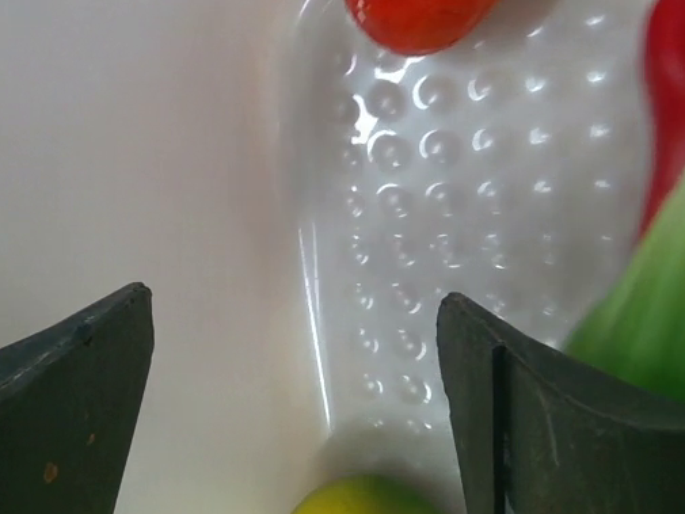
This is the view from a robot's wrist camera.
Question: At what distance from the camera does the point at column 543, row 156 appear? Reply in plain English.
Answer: 192 mm, roughly.

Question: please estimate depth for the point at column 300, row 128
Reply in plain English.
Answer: Somewhere near 222 mm.

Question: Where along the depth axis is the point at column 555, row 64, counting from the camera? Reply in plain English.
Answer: Roughly 185 mm from the viewpoint.

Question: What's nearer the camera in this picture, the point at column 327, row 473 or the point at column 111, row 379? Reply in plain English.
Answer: The point at column 111, row 379, by the look of it.

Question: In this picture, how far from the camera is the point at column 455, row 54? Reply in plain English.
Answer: Estimated at 195 mm.

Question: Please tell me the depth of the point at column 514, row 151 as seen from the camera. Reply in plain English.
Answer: Around 196 mm.

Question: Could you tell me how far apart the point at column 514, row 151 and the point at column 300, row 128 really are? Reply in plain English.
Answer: Around 79 mm, point to point.

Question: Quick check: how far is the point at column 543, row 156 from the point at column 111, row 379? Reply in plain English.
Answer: About 147 mm apart.

